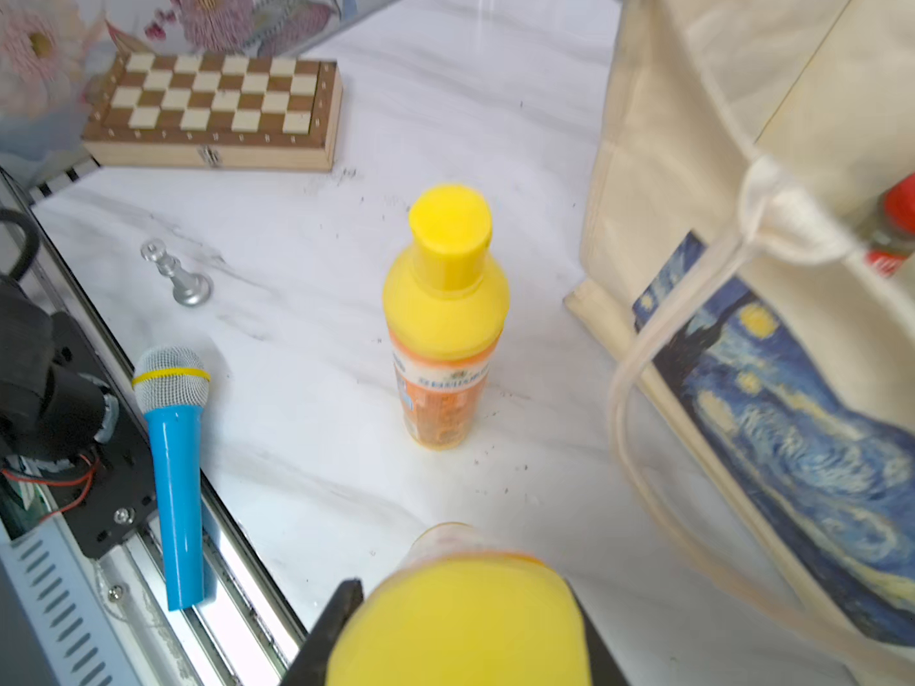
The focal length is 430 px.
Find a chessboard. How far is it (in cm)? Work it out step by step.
Location: (214, 108)
Endpoints: (93, 108), (337, 113)
Size in pixels = sqrt((337 - 93)^2 + (113 - 108)^2) = 244 px
Physical size ≈ 24.6 cm
Distance = focal length * physical size / size in pixels = 430 * 24.6 / 244 = 43.4 cm
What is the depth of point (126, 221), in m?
0.42
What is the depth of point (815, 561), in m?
0.27
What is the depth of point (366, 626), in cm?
6.9
